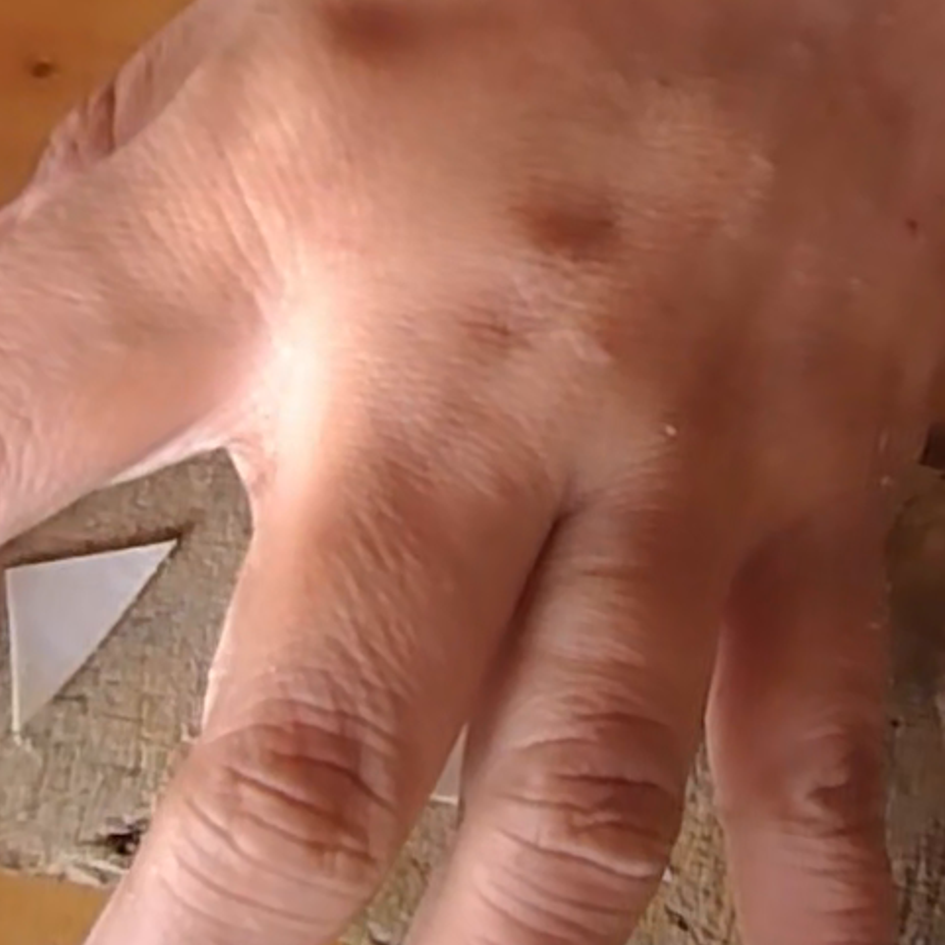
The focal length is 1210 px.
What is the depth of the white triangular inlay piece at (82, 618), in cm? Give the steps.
Endpoints: (175, 539), (16, 735)
Real span ~ 2.7 cm
Apparent span = sqrt((175 - 16)**2 + (735 - 539)**2) = 252 px
Depth = focal length * real span / apparent span = 1210 * 2.7 / 252 = 13.0 cm
